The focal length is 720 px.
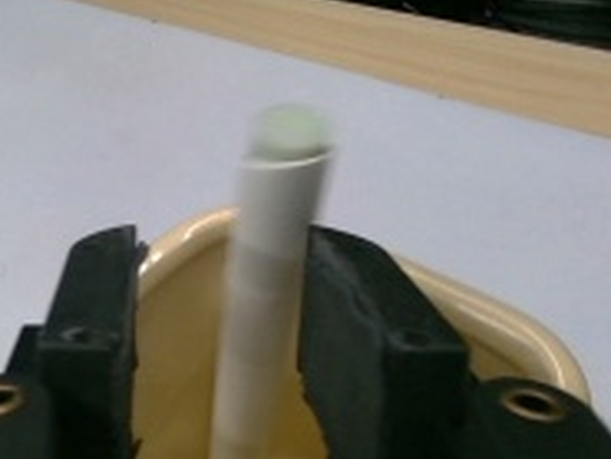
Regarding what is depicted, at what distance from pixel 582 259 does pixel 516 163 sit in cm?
5.6

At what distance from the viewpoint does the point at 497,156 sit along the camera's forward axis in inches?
12.53

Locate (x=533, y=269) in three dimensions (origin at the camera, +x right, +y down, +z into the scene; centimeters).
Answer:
(7.6, 1.4, 27.2)

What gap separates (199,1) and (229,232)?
407 mm

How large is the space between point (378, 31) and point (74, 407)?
41.3 centimetres

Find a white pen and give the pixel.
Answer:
(262,331)

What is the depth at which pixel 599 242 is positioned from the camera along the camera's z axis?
278 mm

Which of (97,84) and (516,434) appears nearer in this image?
(516,434)

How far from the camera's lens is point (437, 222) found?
0.964 ft

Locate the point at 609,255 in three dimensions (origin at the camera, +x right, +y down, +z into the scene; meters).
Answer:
(0.101, 0.009, 0.273)

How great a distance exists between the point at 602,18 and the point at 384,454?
1.675 metres

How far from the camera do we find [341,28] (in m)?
0.459

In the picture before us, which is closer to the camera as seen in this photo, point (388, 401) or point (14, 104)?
point (388, 401)

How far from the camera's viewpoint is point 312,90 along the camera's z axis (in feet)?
1.219

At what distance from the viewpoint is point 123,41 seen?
44.2cm

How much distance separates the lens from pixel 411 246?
0.936ft

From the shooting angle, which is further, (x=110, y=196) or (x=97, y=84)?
(x=97, y=84)

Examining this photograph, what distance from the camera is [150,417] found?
160 millimetres
